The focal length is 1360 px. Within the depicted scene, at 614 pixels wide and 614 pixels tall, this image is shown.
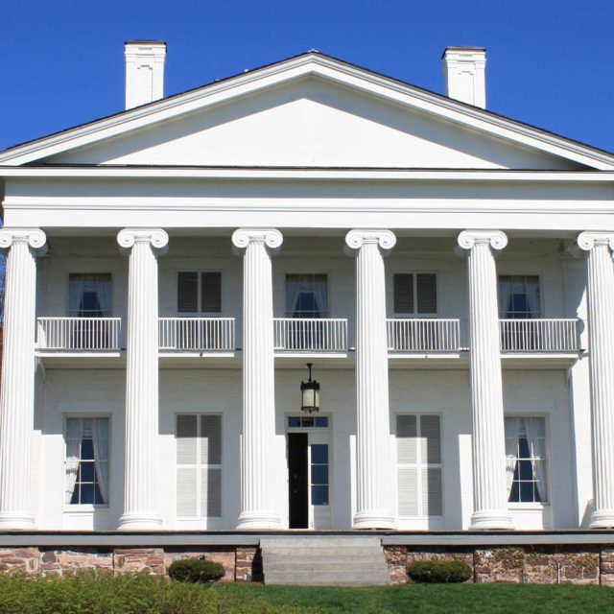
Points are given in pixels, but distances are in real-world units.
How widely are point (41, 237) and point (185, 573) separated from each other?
909 centimetres

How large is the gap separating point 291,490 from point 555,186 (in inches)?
389

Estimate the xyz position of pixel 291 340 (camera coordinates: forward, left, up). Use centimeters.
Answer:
(3416, 40, -83)

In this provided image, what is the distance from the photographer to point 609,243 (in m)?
32.1

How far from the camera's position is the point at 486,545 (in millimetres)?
27562

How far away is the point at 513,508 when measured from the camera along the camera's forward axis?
3375cm

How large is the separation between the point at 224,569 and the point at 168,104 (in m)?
11.0

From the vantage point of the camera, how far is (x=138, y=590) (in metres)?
18.8

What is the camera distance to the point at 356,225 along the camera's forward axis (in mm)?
31875

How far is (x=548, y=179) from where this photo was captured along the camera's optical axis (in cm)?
3195

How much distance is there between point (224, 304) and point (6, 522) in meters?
8.04

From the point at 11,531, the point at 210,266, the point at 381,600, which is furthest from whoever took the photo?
the point at 210,266

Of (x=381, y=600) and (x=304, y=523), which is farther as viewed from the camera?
(x=304, y=523)

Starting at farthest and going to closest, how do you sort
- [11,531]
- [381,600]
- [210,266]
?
[210,266] → [11,531] → [381,600]

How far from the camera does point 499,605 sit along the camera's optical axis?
23.5 metres

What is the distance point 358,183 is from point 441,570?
9779 mm

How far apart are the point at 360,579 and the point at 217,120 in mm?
11755

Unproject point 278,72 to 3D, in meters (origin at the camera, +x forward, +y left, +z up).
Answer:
(31.88, 0.66, 5.51)

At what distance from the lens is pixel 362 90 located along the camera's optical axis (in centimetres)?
3203

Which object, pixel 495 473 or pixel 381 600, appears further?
pixel 495 473

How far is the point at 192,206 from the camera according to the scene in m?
31.8

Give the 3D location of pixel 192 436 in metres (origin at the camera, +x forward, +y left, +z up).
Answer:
(33.81, 2.86, -3.24)
